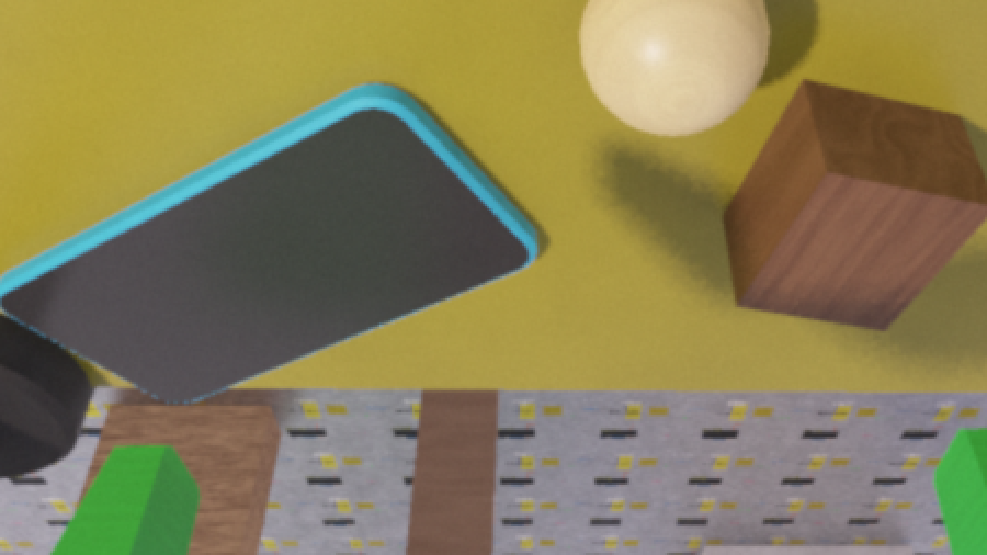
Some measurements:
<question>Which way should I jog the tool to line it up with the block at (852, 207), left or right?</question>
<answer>right</answer>
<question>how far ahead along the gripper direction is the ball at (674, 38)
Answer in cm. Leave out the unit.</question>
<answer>8.5</answer>
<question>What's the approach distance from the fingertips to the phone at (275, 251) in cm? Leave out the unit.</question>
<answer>11.4</answer>
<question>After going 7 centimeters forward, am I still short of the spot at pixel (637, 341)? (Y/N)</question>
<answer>Y</answer>
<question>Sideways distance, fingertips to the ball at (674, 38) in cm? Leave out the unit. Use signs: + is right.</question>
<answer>2.2</answer>
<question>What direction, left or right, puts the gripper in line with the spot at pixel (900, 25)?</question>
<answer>right</answer>
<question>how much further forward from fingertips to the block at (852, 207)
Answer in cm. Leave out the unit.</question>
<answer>8.8</answer>
